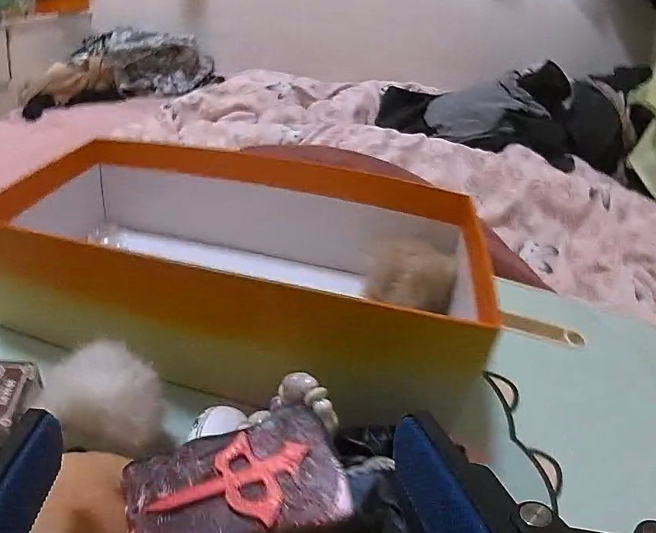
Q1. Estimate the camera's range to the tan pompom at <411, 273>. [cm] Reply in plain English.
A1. In this image, the depth of the tan pompom at <411, 273> is roughly 24.0 centimeters.

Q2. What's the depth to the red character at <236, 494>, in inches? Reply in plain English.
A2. The distance between the lens and the red character at <236, 494> is 4.0 inches.

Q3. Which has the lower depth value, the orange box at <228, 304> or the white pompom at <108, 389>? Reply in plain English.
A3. Out of the orange box at <228, 304> and the white pompom at <108, 389>, closest to the camera is the white pompom.

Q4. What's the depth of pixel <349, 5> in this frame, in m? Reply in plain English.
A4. The camera sees pixel <349, 5> at a depth of 1.222 meters.

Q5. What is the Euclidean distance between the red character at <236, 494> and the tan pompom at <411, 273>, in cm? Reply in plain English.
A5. Measured in 3D, the distance from the red character at <236, 494> to the tan pompom at <411, 273> is 16.0 centimeters.

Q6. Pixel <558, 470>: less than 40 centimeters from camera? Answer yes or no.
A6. Yes.

